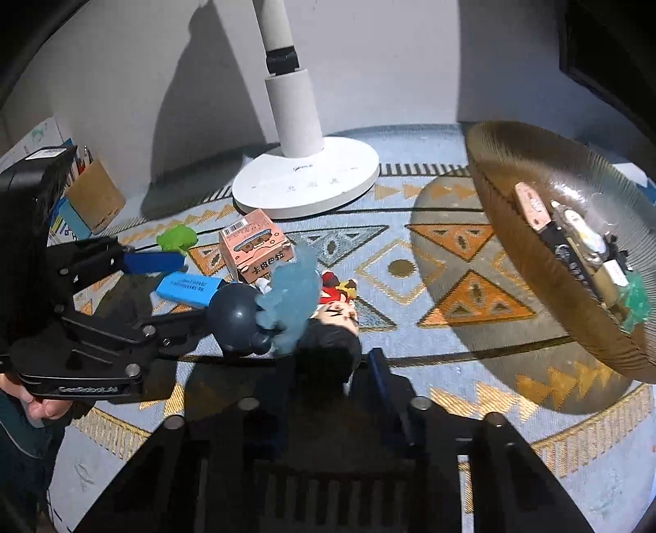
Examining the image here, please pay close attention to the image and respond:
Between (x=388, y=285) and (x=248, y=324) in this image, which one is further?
(x=388, y=285)

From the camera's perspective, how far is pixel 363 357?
5.20 inches

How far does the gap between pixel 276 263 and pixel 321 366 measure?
0.089 metres

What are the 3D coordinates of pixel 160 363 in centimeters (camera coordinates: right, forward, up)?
(-12.1, 14.6, -5.2)

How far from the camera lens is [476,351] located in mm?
122

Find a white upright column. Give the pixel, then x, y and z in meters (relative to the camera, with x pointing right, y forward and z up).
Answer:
[305,180], at (-0.023, 0.216, 0.101)

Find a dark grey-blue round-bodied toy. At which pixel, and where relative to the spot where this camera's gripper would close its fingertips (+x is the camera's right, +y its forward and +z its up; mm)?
[238,316], offset (-48, -7, 24)

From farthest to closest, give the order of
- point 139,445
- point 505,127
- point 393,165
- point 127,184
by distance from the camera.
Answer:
point 127,184
point 393,165
point 505,127
point 139,445

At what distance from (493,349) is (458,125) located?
0.306 meters

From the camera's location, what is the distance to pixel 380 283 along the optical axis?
0.521 feet

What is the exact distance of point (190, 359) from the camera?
14.6 cm

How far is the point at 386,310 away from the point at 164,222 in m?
0.283

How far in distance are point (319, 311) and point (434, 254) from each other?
0.096m

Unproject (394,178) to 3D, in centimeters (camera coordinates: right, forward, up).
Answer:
(6.4, 22.9, 11.2)

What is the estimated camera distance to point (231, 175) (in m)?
0.291

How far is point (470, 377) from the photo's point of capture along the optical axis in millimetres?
115

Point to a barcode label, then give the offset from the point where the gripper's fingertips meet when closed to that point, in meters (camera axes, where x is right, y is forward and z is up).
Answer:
[235,228], offset (-0.075, 0.055, 0.085)

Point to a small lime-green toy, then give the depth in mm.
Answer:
(175, 237), 200 mm

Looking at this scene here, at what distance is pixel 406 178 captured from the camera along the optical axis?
0.740 ft

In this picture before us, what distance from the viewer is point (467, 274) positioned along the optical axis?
152 mm

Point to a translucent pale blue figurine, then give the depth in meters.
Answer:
(293,295), 0.117 meters

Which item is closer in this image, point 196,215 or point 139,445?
point 139,445
